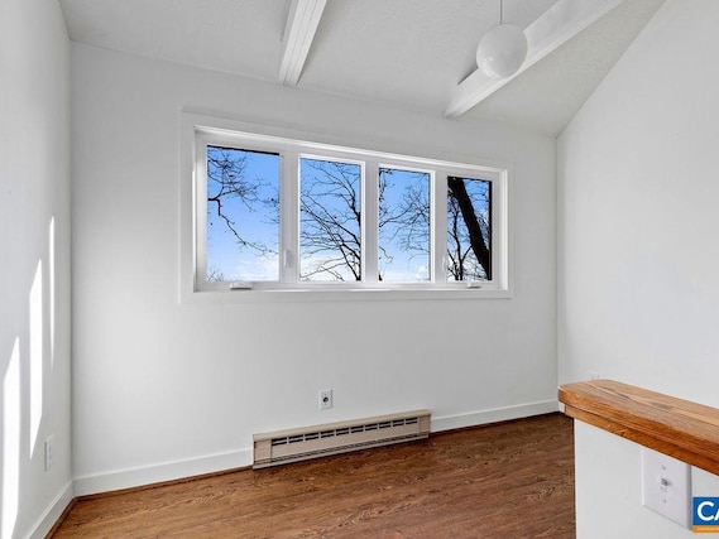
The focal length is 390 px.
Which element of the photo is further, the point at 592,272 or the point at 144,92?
the point at 592,272

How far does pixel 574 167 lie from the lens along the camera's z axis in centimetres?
312

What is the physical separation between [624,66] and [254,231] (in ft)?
9.20

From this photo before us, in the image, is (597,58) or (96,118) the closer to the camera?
(96,118)

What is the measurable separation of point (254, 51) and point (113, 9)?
26.9 inches

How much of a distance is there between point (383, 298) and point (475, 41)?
178cm

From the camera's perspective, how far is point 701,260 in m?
2.20

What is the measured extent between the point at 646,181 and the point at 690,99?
0.52 m

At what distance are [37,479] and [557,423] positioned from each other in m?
3.19

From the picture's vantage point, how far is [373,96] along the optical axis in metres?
2.67

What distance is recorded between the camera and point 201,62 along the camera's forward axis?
229cm

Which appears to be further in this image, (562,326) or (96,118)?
(562,326)

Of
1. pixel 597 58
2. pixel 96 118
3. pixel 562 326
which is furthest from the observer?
pixel 562 326

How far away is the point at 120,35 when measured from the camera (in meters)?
2.10

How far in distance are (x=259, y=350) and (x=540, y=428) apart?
215cm

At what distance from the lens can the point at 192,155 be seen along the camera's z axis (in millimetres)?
2285

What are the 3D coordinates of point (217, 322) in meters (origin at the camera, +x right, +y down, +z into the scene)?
(-0.83, 0.31, 2.32)

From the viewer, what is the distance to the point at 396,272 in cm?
290

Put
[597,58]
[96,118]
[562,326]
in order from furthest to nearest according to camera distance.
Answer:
[562,326], [597,58], [96,118]

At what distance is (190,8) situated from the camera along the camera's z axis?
6.68 feet

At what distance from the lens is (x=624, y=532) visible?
0.65 metres

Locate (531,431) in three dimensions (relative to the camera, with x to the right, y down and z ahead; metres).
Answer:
(1.29, 1.21, 2.84)

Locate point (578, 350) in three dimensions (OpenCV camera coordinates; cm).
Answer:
(177, 65, 307)
